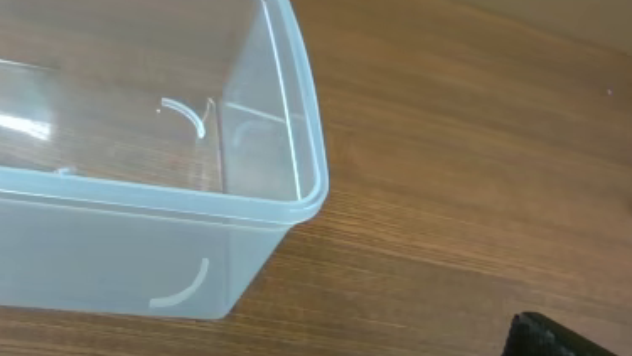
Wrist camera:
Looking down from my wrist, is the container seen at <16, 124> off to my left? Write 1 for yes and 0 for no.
1

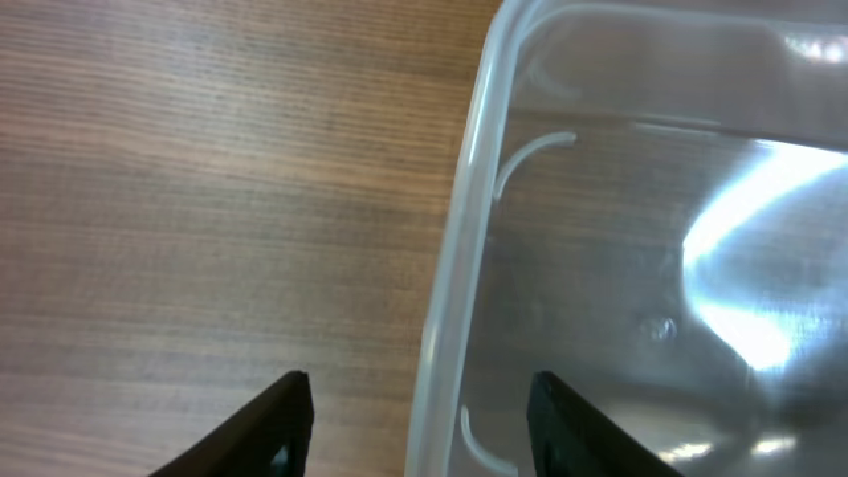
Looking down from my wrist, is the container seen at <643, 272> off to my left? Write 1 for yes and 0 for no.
0

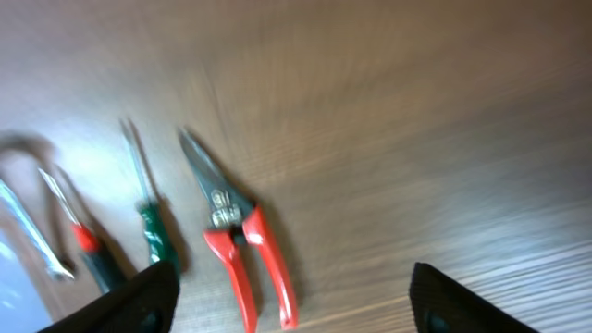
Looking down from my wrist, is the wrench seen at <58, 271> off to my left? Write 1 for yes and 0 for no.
1

